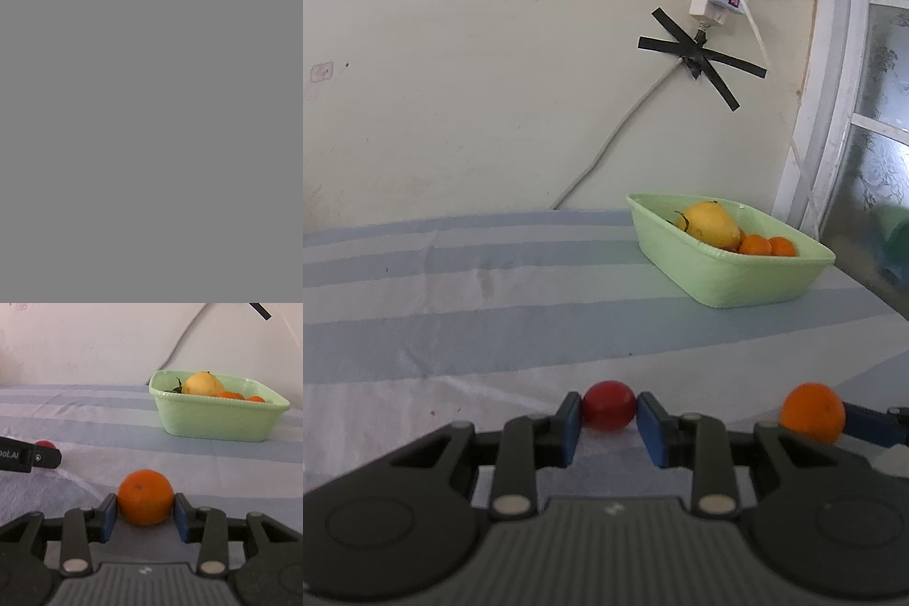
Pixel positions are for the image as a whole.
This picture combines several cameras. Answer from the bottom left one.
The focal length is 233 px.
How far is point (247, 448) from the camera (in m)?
0.244
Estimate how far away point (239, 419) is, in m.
0.237
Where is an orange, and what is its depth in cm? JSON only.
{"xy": [145, 497], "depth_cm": 12.7}
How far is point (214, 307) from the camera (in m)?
0.424
